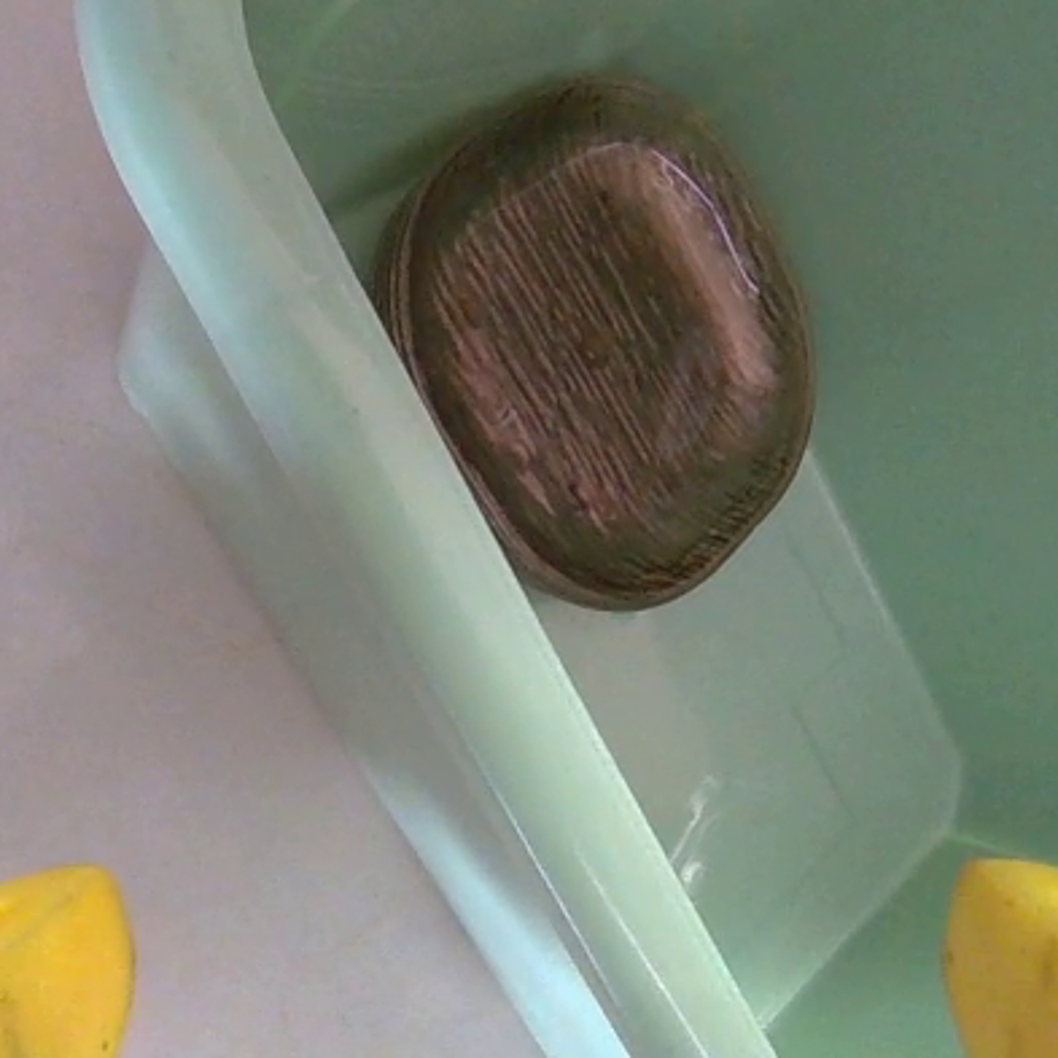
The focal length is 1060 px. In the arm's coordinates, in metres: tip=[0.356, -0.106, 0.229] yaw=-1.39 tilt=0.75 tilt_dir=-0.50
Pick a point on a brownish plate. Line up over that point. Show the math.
Brownish plate: at (585, 289)
Going straight down, the gripper lands at: (131, 737)
Gap right in the picture ≈ 0.116 m
Gap up in the picture ≈ 0.125 m
Picture right, in the arm's axes = (cos(yaw), sin(yaw)) = (cos(-1.39), sin(-1.39)) = (0.180, -0.984)
Picture up, in the arm's axes = (-sin(yaw), cos(yaw)) = (0.984, 0.180)
Move = gap right × picture right + gap up × picture up = 0.116 × (0.180, -0.984) + 0.125 × (0.984, 0.180) = (0.144, -0.092) m
Target = tip + move = (0.356, -0.106) + (0.144, -0.092) = (0.500, -0.198) m
Distance to move = √(0.144² + (-0.092)²) = 0.171 m
Lined up already (within 0.02 m)? 0.171 ≥ 0.02, so no
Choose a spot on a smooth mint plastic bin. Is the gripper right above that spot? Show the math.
Smooth mint plastic bin: at (1051, 607)
Going straight down, the gripper lands at: (131, 737)
Gap right in the picture ≈ 0.279 m
Gap up in the picture ≈ 0.032 m
Picture right, in the arm's axes = (cos(yaw), sin(yaw)) = (cos(-1.39), sin(-1.39)) = (0.180, -0.984)
Picture up, in the arm's axes = (-sin(yaw), cos(yaw)) = (0.984, 0.180)
Move = gap right × picture right + gap up × picture up = 0.279 × (0.180, -0.984) + 0.032 × (0.984, 0.180) = (0.082, -0.269) m
Target = tip + move = (0.356, -0.106) + (0.082, -0.269) = (0.438, -0.375) m
Distance to move = √(0.082² + (-0.269)²) = 0.281 m
Lined up (within 0.02 m)? 0.281 ≥ 0.02, so no
